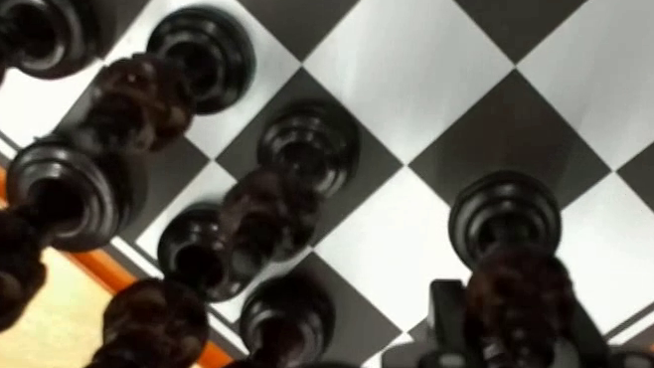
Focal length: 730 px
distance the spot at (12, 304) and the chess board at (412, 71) 11.5 centimetres
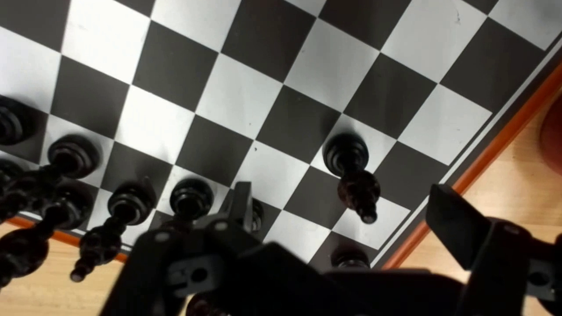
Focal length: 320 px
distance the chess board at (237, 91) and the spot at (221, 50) 2.5 centimetres
